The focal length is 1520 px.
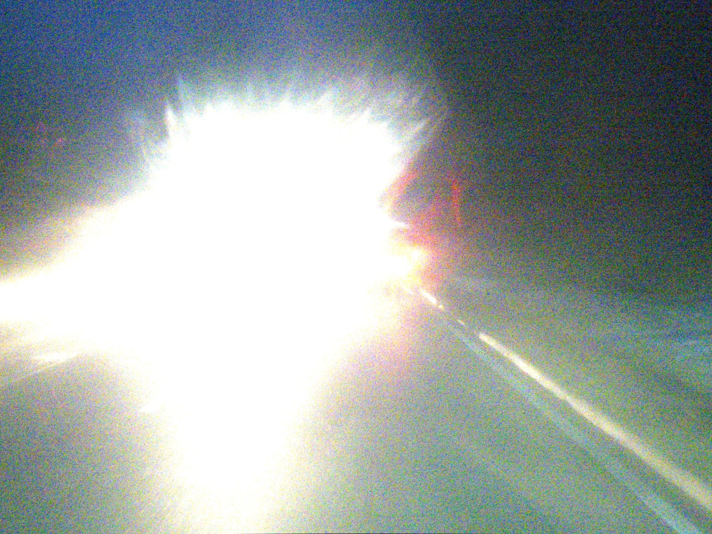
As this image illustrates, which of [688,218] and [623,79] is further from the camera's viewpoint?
[623,79]

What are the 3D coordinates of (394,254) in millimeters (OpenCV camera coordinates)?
(836, -265, 33013)

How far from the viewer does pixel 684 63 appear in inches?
1372

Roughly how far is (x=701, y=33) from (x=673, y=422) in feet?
88.7

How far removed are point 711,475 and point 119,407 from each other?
207 inches

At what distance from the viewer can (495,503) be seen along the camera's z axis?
26.0 ft

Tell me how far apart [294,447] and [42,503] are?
2348 millimetres

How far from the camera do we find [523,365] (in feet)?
55.4

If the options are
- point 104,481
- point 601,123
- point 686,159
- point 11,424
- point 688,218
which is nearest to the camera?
point 104,481

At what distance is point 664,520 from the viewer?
763 centimetres

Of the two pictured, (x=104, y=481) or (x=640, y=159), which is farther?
(x=640, y=159)

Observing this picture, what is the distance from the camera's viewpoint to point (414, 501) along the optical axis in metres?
8.17

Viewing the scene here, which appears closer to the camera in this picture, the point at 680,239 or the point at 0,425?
the point at 0,425

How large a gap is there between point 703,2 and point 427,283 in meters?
9.33

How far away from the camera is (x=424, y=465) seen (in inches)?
368

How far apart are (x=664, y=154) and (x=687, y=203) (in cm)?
436

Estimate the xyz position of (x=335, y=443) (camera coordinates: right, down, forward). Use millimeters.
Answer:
(-134, 1141, 9925)

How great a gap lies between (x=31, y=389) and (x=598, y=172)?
1213 inches

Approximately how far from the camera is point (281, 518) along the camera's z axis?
7616 millimetres

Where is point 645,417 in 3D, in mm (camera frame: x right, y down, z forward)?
(2087, 1078, 11001)

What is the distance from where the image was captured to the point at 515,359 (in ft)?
55.7

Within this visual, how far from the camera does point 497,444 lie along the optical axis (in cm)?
1023

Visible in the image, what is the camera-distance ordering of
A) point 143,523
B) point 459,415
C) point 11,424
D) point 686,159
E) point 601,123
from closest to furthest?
1. point 143,523
2. point 11,424
3. point 459,415
4. point 686,159
5. point 601,123
